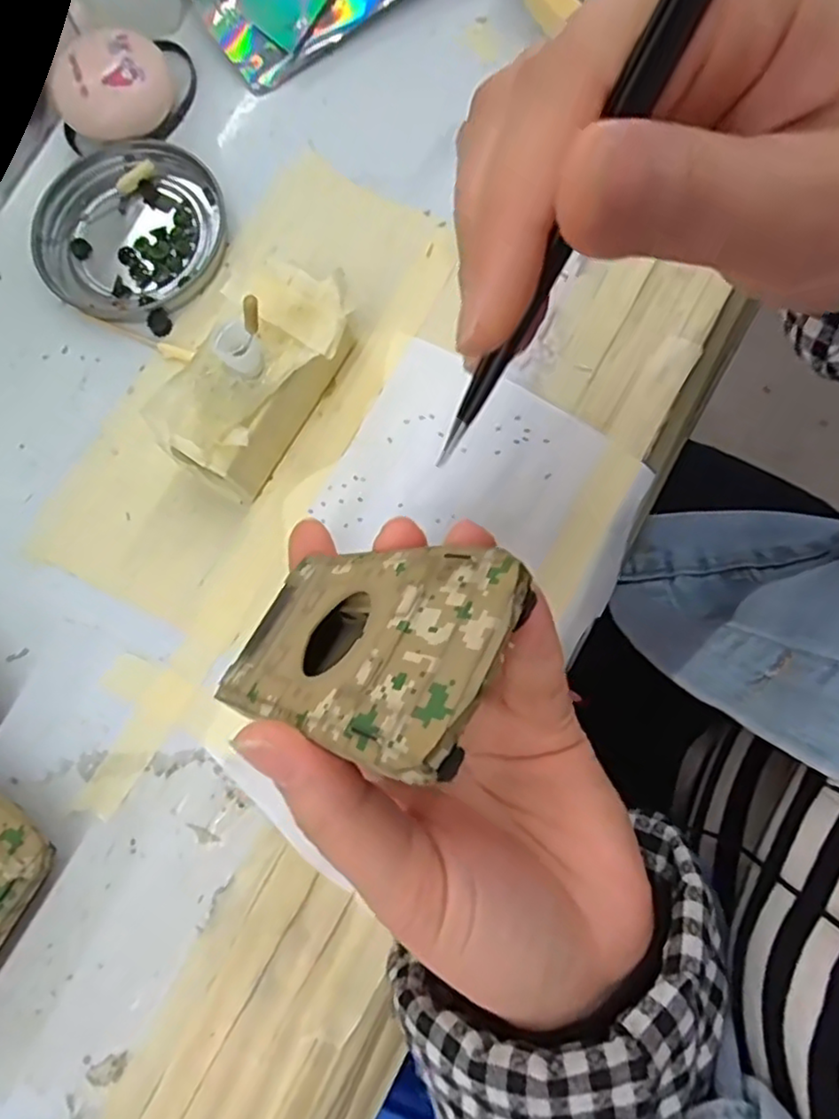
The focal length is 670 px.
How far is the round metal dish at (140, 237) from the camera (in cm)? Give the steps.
Opposite edges: (30, 237), (227, 237)
Physical span ≈ 8.3 cm
Span in the image = 227 − 30 = 197 px
Depth = focal length × physical span ÷ span in the image = 670 × 8.3 ÷ 197 = 28.2 cm
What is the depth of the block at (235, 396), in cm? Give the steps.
Opposite edges: (341, 275), (205, 482)
Physical span ≈ 9.0 cm
Span in the image = √((341 − 205)² + (482 − 275)²) = 248 px
Depth = focal length × physical span ÷ span in the image = 670 × 9.0 ÷ 248 = 24.3 cm
